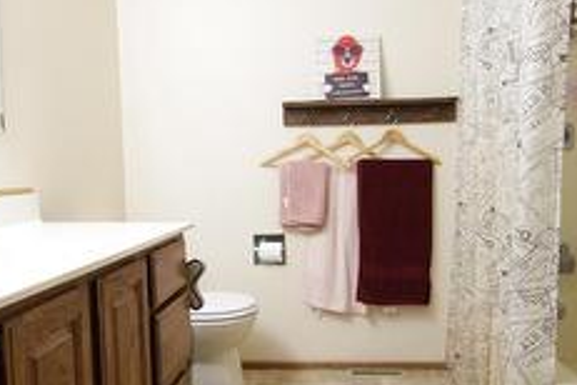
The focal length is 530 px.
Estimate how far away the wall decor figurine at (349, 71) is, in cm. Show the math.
Endpoints: (349, 32), (349, 100)
Physical size ≈ 30.5 cm
Apparent size = 100 - 32 = 68 px
Distance from the camera = focal length * physical size / apparent size = 530 * 30.5 / 68 = 237.7 cm
